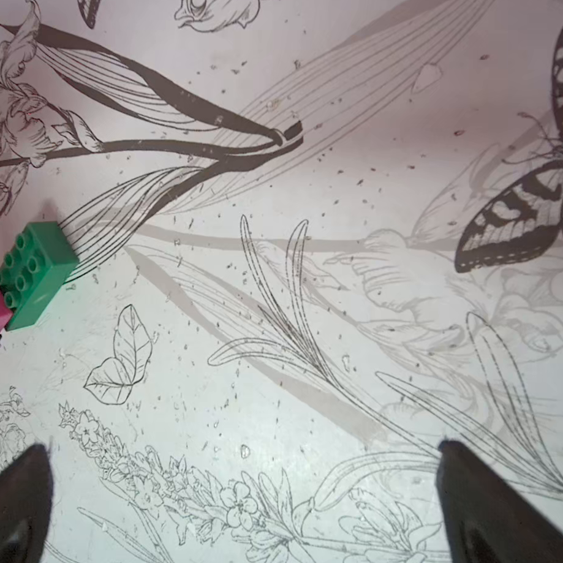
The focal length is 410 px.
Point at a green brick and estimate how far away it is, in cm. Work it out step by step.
Location: (34, 272)
Opposite edges: (7, 306), (61, 230)
Size in pixels = √((61 − 7)² + (306 − 230)²) = 93 px
Real size ≈ 5.4 cm
Distance from the camera = focal length × real size ÷ size in pixels = 410 × 5.4 ÷ 93 = 23.8 cm
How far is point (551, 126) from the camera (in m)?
0.136
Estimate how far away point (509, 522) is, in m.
0.070
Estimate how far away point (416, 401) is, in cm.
16.1
